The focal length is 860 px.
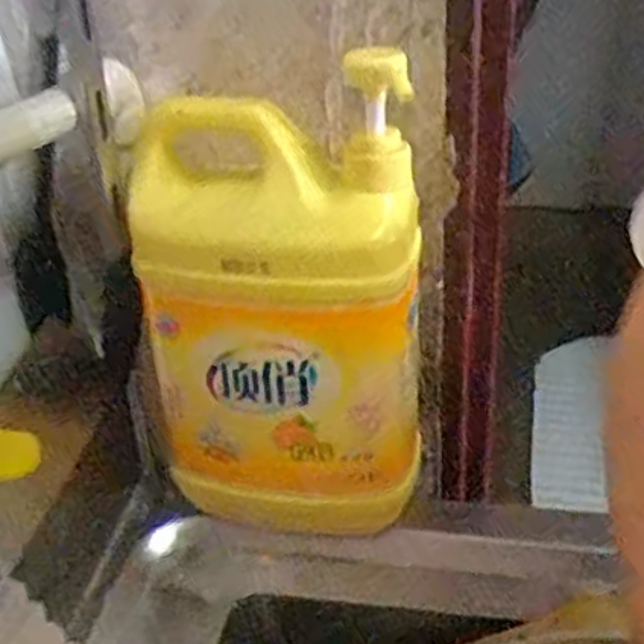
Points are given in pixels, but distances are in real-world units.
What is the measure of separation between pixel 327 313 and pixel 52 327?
15.7cm

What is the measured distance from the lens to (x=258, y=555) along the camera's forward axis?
516 mm

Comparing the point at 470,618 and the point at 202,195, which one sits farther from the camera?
the point at 470,618

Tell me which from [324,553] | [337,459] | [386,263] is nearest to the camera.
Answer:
[386,263]

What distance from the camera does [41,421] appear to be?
47.5 cm

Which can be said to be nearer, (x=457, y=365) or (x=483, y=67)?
(x=483, y=67)

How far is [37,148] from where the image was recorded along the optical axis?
0.397 meters

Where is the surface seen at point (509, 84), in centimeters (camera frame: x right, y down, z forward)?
(9.6, -12.1, 44.4)

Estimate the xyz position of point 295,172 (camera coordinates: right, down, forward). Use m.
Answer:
(-0.012, -0.070, 0.412)

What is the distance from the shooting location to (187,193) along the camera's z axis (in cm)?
42.9

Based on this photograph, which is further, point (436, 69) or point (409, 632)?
point (409, 632)

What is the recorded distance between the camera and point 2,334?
1.469 ft

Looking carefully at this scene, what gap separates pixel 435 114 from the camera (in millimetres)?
443

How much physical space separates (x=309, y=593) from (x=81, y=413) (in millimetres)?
164

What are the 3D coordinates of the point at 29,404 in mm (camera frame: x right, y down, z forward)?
(-156, 45, 468)

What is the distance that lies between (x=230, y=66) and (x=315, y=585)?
11.31 inches

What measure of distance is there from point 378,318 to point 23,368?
190mm

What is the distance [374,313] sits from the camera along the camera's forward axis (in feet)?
1.379

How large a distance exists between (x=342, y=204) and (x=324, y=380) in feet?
0.294

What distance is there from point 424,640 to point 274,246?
23.9 centimetres

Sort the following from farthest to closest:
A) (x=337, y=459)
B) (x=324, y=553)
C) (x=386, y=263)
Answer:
1. (x=324, y=553)
2. (x=337, y=459)
3. (x=386, y=263)

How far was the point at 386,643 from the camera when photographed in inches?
18.96

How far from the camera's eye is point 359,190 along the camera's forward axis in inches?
15.96
